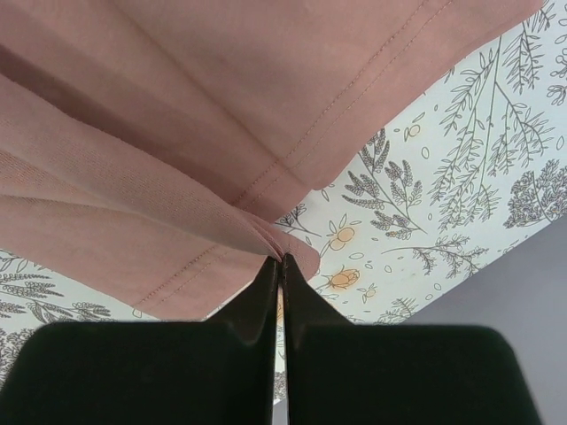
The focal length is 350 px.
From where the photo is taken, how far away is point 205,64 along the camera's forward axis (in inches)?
4.98

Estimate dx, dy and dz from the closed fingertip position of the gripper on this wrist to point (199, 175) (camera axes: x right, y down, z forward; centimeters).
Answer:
(-3.6, -3.7, 0.6)

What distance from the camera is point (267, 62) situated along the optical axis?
13.1cm

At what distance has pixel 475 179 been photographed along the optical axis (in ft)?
0.659

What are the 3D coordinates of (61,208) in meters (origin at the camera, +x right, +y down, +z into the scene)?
(-0.094, -0.003, 0.146)

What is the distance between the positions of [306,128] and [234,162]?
0.035m

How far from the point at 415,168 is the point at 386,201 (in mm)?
23

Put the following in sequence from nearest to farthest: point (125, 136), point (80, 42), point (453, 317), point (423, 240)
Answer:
1. point (80, 42)
2. point (125, 136)
3. point (423, 240)
4. point (453, 317)

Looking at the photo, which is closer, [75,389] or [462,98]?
[75,389]

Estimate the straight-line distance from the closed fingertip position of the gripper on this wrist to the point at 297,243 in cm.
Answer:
2.7

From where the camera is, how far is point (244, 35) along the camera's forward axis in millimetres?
123

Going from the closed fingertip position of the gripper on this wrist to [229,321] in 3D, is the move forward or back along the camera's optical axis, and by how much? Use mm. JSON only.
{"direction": "back", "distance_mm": 71}

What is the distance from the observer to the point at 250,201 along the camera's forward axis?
16.8 cm

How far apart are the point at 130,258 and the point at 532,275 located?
28.1 cm

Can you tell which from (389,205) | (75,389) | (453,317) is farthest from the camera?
(453,317)

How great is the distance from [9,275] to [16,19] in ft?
0.378

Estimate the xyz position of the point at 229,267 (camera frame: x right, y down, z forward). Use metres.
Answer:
(-0.029, 0.028, 0.188)

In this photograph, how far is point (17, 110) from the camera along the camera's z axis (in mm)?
114

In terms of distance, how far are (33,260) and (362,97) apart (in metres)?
0.163

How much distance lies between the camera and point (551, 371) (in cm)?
22.9

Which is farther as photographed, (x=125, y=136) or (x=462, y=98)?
(x=462, y=98)

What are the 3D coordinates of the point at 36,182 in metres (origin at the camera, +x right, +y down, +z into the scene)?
(-0.095, -0.013, 0.133)

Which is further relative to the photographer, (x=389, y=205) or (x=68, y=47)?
(x=389, y=205)

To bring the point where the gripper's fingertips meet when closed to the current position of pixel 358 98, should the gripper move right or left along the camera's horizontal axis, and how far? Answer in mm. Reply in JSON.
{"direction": "right", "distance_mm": 33}

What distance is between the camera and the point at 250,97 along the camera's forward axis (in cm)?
13.8

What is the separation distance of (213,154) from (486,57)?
0.131 metres

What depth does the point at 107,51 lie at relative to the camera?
119 mm
